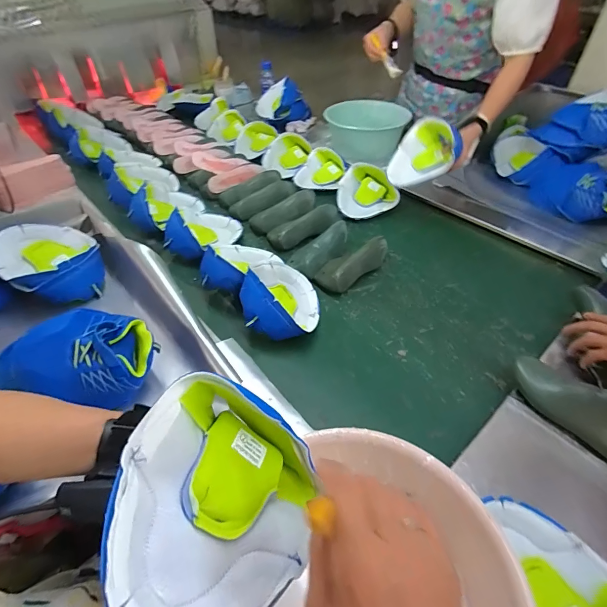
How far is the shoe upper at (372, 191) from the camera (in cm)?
108.2
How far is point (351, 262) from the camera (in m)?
0.848
